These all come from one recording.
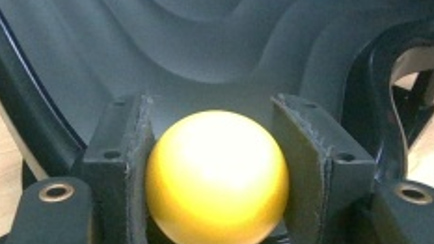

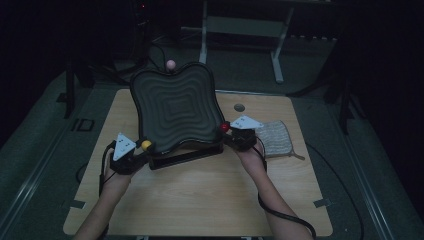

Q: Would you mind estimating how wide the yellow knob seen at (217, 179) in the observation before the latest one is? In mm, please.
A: 31 mm
